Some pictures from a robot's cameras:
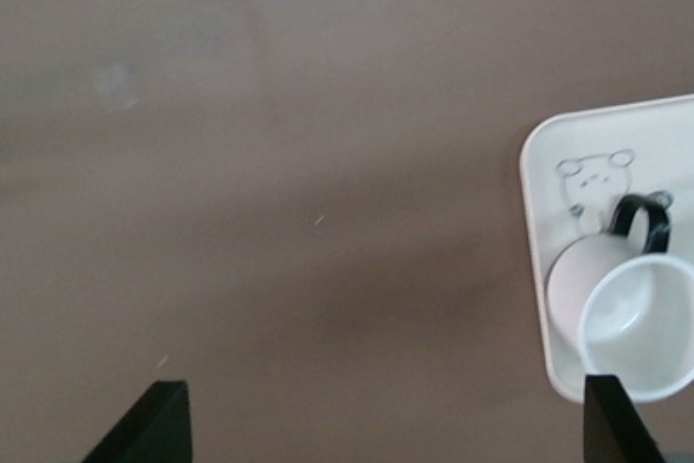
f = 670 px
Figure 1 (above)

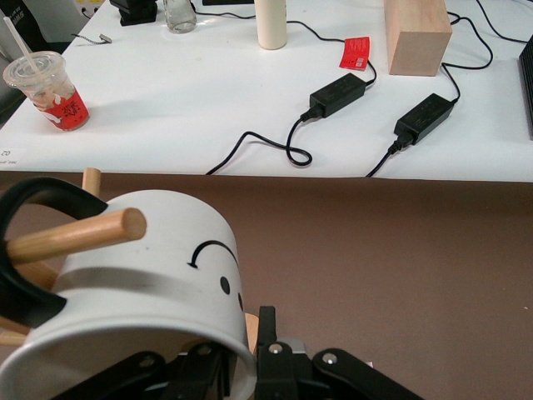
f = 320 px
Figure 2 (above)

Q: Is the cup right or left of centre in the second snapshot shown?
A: left
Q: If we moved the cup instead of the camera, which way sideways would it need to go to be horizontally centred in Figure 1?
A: left
